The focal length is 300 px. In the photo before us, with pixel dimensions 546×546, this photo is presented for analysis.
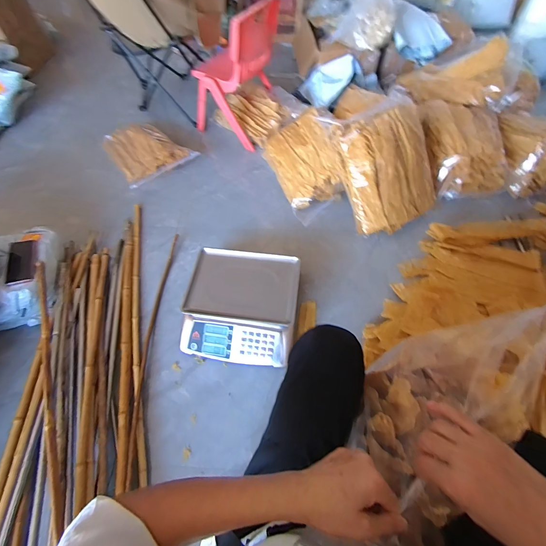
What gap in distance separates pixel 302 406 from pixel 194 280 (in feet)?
1.829

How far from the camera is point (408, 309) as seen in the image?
0.853 meters

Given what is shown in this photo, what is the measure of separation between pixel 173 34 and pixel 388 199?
1023 millimetres

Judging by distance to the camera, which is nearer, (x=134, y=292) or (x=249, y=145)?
(x=134, y=292)

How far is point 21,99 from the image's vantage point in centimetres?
148.3

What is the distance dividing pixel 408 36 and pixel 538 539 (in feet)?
6.417

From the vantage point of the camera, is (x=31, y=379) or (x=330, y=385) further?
(x=31, y=379)

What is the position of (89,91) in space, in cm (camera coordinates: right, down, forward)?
(-98.7, -97.7, 158.4)

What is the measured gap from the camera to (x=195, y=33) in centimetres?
114.7

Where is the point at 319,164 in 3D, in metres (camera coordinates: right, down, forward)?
(0.177, -0.415, 1.130)

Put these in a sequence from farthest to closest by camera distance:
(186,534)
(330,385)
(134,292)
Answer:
1. (134,292)
2. (330,385)
3. (186,534)

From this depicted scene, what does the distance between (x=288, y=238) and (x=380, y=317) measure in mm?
437

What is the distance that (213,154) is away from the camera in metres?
1.408

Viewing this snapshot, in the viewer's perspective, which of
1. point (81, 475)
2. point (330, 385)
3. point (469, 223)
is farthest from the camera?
point (469, 223)

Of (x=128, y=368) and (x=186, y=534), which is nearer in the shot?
(x=186, y=534)

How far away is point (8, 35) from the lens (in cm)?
147.0

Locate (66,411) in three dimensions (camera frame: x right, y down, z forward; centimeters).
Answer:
(-53.7, 36.2, 77.0)

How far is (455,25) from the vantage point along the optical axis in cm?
150.2

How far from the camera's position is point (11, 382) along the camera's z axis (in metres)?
0.881

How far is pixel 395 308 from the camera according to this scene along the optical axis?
881 millimetres

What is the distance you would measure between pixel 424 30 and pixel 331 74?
1.714 feet

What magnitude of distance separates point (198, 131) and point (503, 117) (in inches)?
51.30

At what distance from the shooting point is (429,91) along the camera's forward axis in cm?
127.8
